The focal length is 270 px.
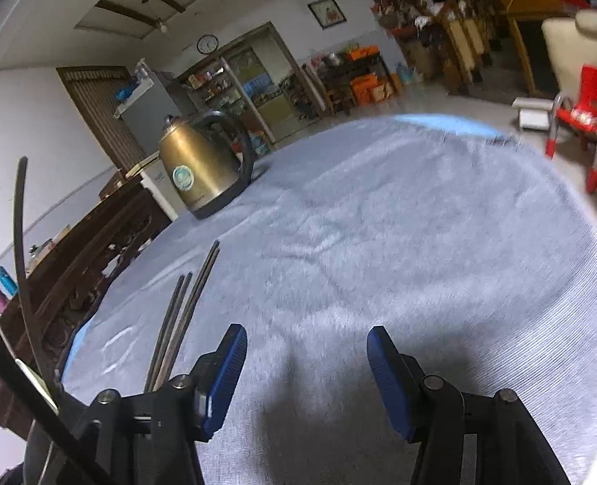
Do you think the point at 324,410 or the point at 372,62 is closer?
the point at 324,410

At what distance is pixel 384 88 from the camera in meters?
3.410

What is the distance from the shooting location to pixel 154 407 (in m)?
0.059

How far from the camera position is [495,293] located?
0.124 m

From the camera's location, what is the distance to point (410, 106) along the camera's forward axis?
260.4 cm

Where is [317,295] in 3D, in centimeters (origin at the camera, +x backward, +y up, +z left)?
(-20.2, -4.1, -1.5)

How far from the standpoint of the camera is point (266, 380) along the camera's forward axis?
16.2 centimetres

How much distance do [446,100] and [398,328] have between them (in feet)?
10.112

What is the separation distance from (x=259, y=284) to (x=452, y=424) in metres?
0.216

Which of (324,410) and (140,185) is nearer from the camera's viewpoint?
(324,410)

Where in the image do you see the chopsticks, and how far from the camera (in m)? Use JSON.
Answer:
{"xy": [182, 319], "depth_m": 0.270}

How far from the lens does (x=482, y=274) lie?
5.46 inches

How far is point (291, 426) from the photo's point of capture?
127 millimetres

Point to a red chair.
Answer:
(579, 122)

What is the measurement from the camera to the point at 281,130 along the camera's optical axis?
15.117ft

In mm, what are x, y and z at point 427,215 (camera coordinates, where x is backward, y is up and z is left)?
(-208, 24, -109)

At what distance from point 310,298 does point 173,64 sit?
5.012 m

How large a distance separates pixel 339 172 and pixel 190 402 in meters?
0.350

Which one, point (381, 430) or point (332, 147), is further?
point (332, 147)
